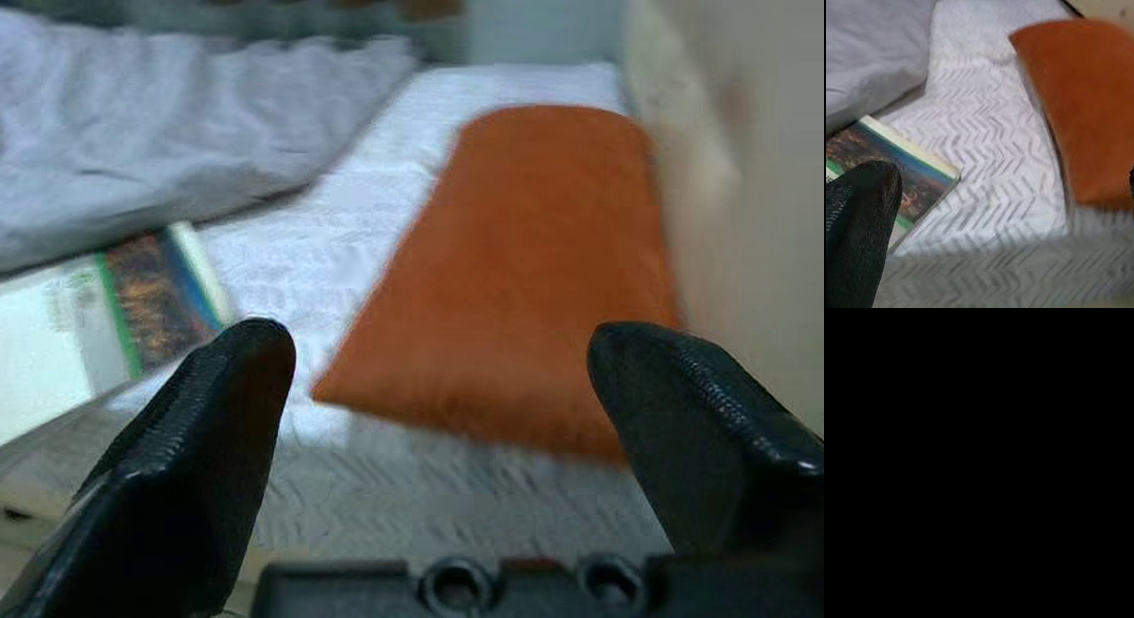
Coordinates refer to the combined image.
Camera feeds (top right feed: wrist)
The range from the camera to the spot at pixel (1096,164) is 406 millimetres.
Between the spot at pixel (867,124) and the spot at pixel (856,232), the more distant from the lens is the spot at pixel (867,124).
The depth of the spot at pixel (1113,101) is 464 millimetres.
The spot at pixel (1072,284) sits 512 millimetres from the camera.
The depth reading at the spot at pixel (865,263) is 77 millimetres.
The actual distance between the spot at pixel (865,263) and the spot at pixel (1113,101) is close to 445 millimetres.
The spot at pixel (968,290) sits 483 millimetres from the camera.
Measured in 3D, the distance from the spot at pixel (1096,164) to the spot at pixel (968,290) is 238 millimetres.
